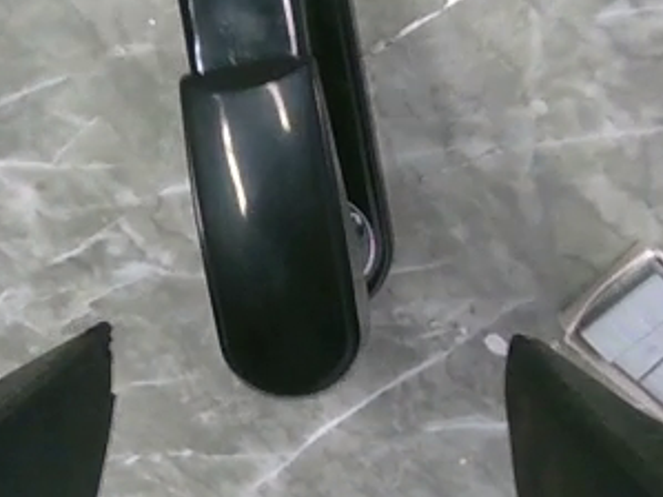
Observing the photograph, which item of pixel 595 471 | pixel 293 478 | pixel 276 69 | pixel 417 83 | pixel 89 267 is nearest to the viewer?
pixel 595 471

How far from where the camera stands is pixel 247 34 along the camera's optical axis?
0.159 metres

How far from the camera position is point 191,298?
0.237 meters

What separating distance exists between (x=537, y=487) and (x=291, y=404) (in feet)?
0.439

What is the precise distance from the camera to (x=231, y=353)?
170 mm

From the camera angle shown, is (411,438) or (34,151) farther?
(411,438)

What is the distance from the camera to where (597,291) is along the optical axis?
8.47 inches

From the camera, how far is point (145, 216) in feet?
0.753

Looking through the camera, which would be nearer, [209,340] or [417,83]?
[417,83]

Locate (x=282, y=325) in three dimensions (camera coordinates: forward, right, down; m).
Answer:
(0.166, -0.009, 0.015)

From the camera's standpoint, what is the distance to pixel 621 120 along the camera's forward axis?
0.212m

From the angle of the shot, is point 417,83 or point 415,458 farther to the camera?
point 415,458

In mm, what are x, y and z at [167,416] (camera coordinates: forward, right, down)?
(252, -47, 48)

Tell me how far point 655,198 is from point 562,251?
2.6 cm

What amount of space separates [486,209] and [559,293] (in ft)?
0.101

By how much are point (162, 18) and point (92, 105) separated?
0.029m

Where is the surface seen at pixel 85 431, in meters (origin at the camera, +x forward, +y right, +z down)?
(0.130, -0.037, 0.027)

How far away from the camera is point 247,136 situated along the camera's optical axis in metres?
0.156

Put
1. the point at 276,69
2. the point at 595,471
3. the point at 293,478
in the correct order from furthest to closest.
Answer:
1. the point at 293,478
2. the point at 276,69
3. the point at 595,471

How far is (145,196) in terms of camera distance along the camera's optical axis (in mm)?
227

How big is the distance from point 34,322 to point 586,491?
0.184 m

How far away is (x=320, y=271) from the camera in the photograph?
0.163 meters

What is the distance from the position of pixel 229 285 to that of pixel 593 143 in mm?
103
